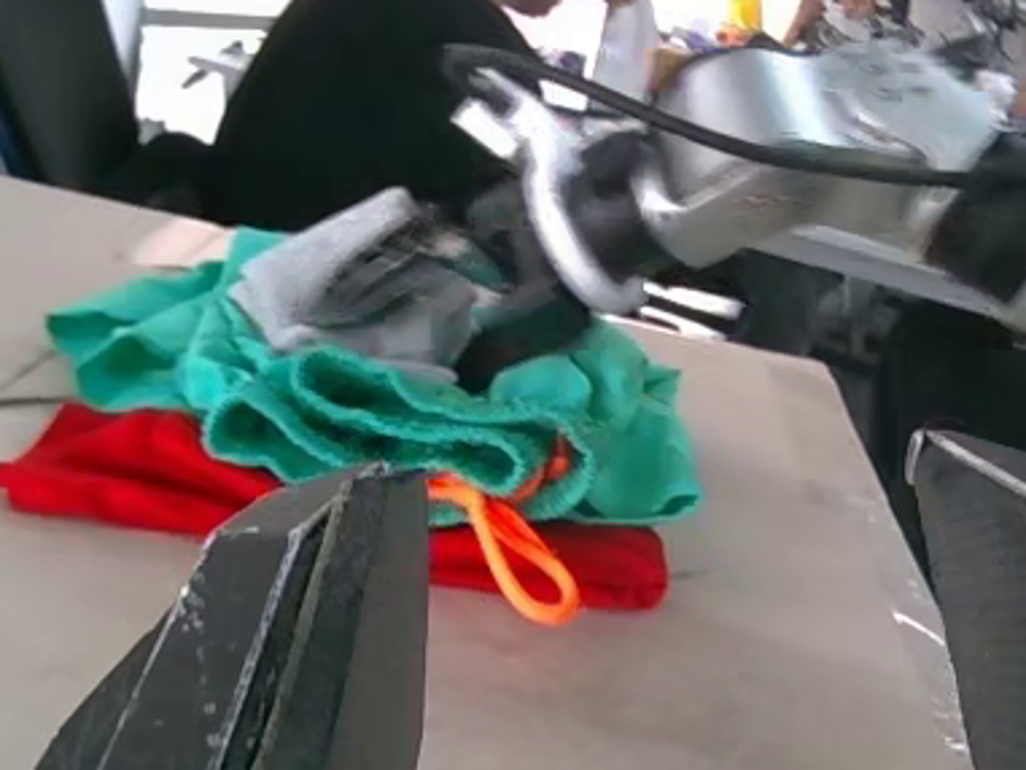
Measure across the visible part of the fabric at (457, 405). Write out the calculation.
True size: about 26.7 cm
Opposite edges: (78, 304), (692, 469)
Apparent size = sqrt((692 - 78)^2 + (469 - 304)^2) = 636 px
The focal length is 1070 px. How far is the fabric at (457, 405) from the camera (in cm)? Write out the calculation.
Distance from the camera = focal length * true size / apparent size = 1070 * 26.7 / 636 = 44.9 cm
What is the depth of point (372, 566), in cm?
7.3
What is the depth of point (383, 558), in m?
0.077
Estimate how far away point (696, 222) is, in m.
0.361
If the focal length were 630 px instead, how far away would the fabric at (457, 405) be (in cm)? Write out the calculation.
Distance from the camera = focal length * true size / apparent size = 630 * 26.7 / 636 = 26.4 cm
